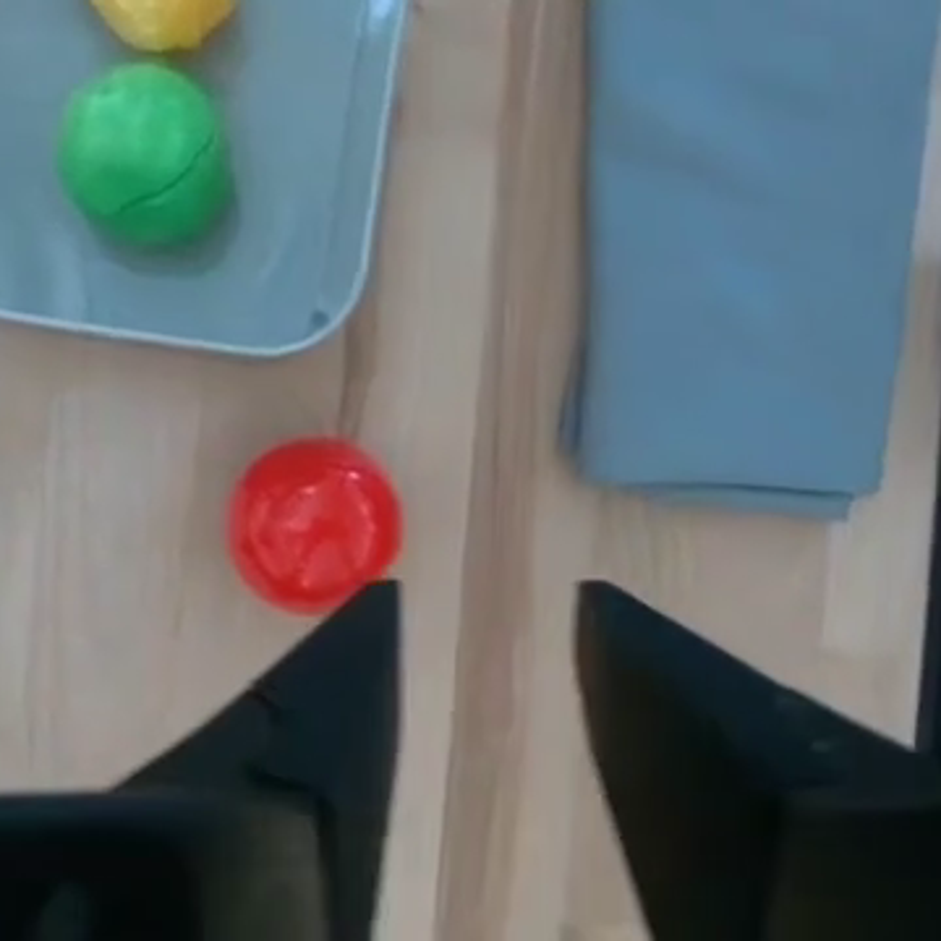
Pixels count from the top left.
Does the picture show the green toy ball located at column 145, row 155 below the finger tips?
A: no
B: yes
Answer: A
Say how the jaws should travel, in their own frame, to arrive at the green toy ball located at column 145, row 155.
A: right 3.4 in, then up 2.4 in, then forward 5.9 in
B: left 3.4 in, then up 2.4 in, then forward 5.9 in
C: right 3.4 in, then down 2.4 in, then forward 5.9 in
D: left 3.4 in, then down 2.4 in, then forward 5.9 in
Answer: B
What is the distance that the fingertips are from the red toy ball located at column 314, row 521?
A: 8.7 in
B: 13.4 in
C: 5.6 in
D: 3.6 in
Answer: C
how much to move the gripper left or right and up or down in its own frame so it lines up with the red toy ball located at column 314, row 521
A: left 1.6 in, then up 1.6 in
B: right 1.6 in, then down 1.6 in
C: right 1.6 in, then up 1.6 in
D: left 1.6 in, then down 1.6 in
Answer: D
